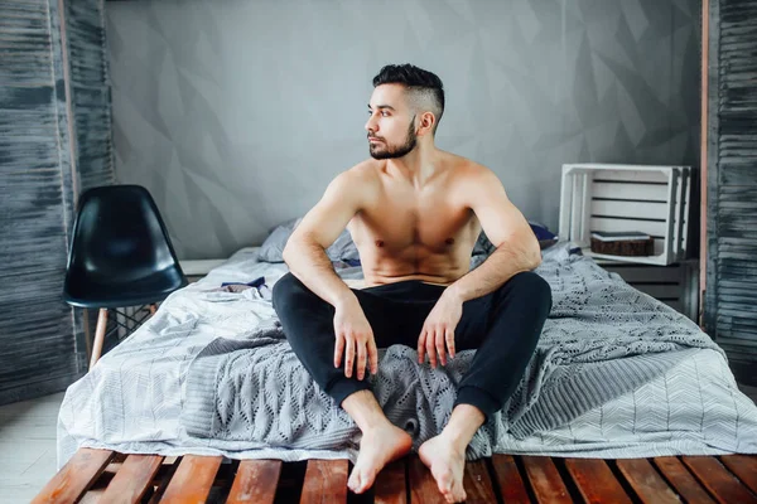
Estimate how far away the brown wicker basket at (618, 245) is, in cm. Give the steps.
Edges: (590, 243), (653, 244)
True size ≈ 30.0 cm
Apparent size = √((653 - 590)² + (244 - 243)²) = 63 px
Focal length ≈ 770 px
Distance = focal length × true size / apparent size = 770 × 30.0 / 63 = 366.7 cm
